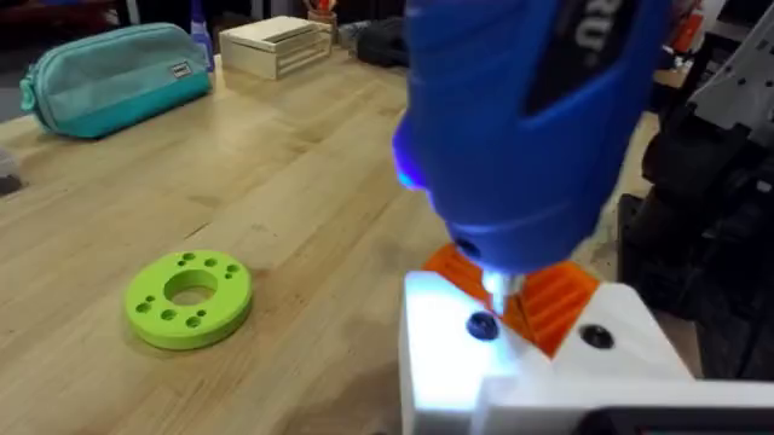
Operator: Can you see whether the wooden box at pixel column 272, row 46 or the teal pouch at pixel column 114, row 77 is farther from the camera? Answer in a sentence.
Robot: Of the wooden box at pixel column 272, row 46 and the teal pouch at pixel column 114, row 77, the one with the larger depth is the wooden box.
